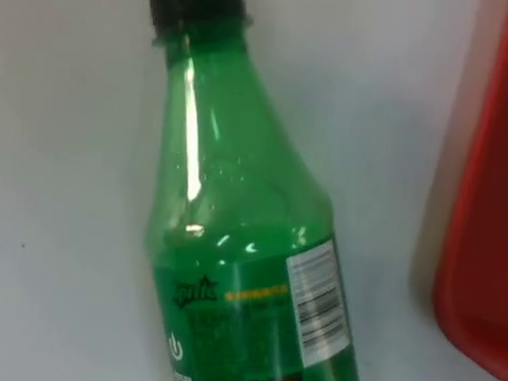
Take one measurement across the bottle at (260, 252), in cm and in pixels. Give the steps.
True span ≈ 5.7 cm
Edges: (153, 269), (334, 241)
Span in pixels = √((334 − 153)² + (269 − 241)²) = 183 px
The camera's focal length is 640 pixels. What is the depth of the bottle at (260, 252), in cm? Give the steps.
Depth = focal length × true span ÷ span in pixels = 640 × 5.7 ÷ 183 = 19.9 cm
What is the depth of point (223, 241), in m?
0.19
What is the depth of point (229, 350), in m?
0.19
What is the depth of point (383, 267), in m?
0.25
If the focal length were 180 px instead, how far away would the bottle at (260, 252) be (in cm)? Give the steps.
Depth = focal length × true span ÷ span in pixels = 180 × 5.7 ÷ 183 = 5.6 cm
